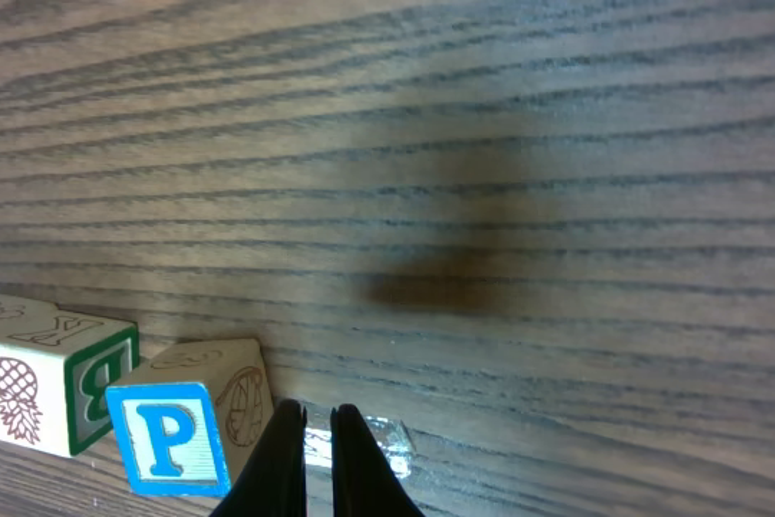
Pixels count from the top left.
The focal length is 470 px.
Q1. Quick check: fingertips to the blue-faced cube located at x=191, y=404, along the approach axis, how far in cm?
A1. 1.4 centimeters

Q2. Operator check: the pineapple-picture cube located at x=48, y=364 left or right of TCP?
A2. left

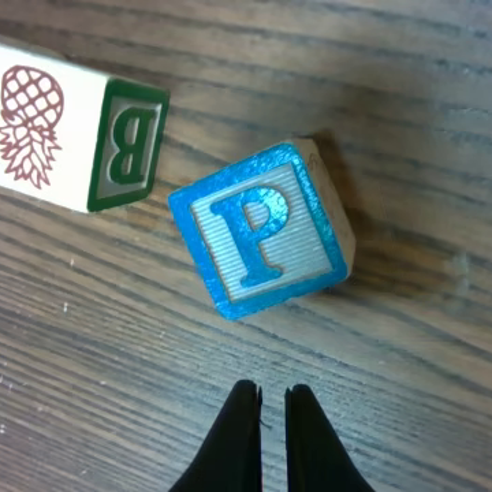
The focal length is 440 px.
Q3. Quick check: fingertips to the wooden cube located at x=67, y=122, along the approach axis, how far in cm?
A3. 2.2 centimeters

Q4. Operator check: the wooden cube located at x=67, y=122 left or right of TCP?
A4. left

